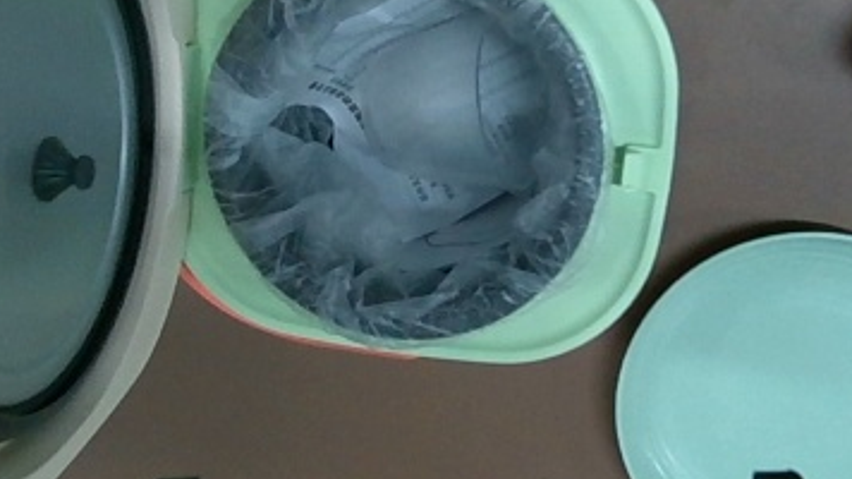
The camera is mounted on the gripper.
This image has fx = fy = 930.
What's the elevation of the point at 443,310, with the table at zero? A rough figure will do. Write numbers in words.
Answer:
seven inches
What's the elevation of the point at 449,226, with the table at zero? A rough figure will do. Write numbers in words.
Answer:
seven inches
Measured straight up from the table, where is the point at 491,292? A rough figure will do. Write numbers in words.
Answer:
seven inches
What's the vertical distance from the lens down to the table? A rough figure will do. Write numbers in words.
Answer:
nineteen inches
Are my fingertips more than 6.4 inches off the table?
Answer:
yes
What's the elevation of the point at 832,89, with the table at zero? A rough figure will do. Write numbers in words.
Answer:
zero inches
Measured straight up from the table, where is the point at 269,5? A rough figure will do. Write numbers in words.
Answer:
seven inches
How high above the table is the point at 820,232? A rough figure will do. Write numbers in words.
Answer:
one inch
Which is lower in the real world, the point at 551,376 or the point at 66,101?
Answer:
the point at 551,376
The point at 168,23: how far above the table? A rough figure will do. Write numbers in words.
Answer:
eight inches
